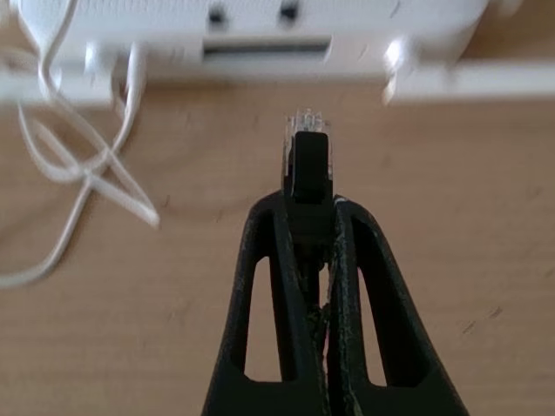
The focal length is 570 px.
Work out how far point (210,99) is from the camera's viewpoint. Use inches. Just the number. 10.2
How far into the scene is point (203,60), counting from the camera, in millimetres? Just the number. 248
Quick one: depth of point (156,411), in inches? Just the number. 8.1
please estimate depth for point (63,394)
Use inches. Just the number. 8.2
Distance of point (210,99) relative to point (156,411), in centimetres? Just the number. 13.7
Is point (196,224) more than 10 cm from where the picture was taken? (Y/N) Y.
